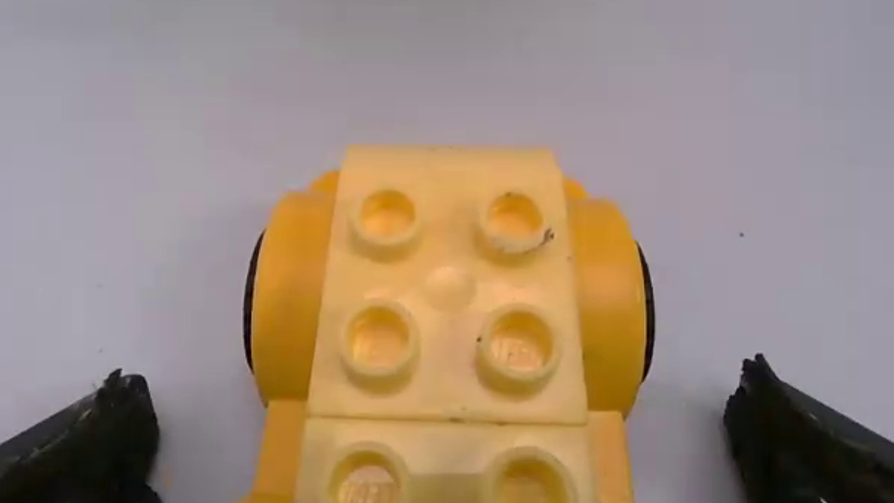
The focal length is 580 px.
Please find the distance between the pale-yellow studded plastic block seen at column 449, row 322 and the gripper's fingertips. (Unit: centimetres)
The gap from the gripper tips to the pale-yellow studded plastic block seen at column 449, row 322 is around 3 centimetres.
